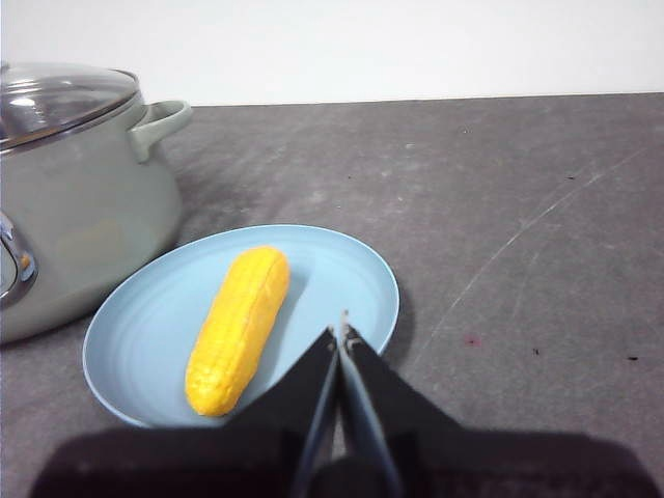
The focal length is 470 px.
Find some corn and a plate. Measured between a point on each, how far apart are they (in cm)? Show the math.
Corn: at (224, 358), depth ≈ 25.4 cm
Plate: at (143, 329), depth ≈ 32.1 cm
Gap in the image plane ≈ 7.2 cm
Depth gap = 32.1 - 25.4 = 6.7 cm
Total distance = √(gap in the image plane² + depth gap²) = √(7.2² + 6.7²) = 9.8 cm
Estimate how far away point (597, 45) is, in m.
0.63
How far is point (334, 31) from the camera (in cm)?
69.4
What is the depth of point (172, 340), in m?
0.31
